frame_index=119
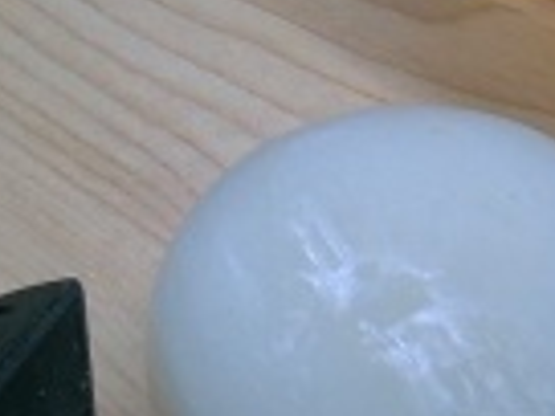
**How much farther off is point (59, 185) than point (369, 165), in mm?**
52mm

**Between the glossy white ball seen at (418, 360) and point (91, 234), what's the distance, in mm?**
78mm

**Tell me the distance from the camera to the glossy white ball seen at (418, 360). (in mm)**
95mm

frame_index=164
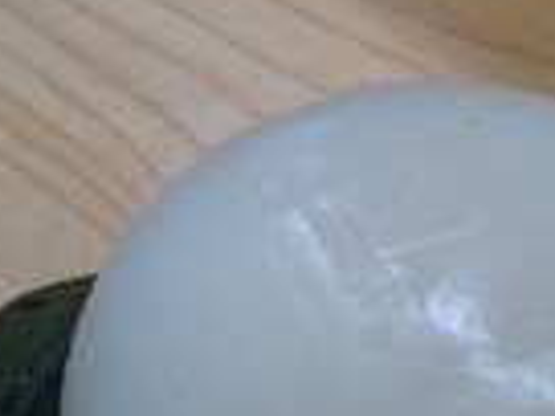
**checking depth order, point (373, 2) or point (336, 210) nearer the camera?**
point (336, 210)

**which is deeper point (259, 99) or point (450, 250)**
point (259, 99)

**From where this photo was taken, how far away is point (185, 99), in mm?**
132mm

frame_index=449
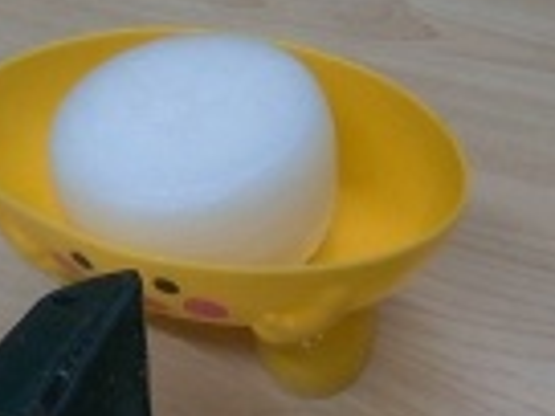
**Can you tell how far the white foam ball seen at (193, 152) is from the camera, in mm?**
193mm

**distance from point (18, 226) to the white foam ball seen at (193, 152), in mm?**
45mm

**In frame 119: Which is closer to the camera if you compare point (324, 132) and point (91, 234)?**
point (324, 132)

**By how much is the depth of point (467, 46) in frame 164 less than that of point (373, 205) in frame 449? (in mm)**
87mm

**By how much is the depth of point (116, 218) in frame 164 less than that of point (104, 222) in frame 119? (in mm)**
35mm

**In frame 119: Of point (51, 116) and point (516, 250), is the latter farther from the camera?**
no

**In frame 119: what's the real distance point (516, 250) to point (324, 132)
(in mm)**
31mm

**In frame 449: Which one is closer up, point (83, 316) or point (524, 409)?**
point (83, 316)

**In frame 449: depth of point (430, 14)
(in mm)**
330mm

